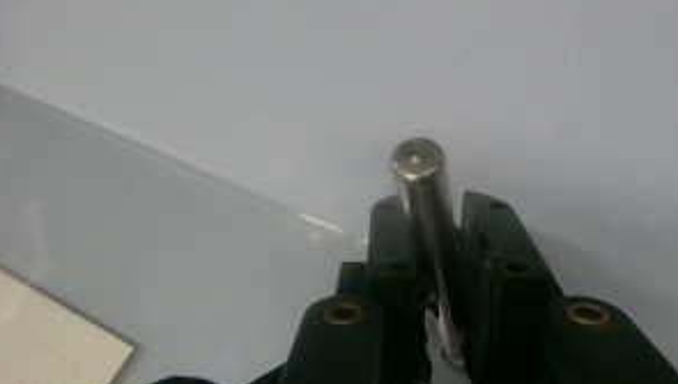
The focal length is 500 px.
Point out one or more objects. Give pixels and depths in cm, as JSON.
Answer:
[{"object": "steel pin", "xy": [419, 182], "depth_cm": 8.0}]

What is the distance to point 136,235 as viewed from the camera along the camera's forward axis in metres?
0.16

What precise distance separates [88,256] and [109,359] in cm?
3.9

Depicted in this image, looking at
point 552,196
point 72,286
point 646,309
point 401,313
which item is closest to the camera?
point 401,313

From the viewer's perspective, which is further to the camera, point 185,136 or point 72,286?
point 185,136

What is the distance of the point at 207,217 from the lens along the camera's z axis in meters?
0.16

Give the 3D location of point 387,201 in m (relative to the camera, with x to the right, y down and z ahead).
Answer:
(0.010, 0.002, 0.104)

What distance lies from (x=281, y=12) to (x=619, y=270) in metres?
0.16

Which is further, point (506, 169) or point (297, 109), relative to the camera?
point (297, 109)

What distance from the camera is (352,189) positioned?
0.15 meters

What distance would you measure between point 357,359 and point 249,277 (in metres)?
0.08

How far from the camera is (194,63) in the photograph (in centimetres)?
20.8

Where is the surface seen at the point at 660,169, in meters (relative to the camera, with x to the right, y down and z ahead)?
(0.082, -0.006, 0.120)

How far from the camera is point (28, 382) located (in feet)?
0.46

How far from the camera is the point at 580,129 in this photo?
134 mm

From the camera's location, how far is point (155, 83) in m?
0.21

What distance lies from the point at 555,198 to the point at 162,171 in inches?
4.95

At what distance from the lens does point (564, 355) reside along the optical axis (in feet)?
0.20
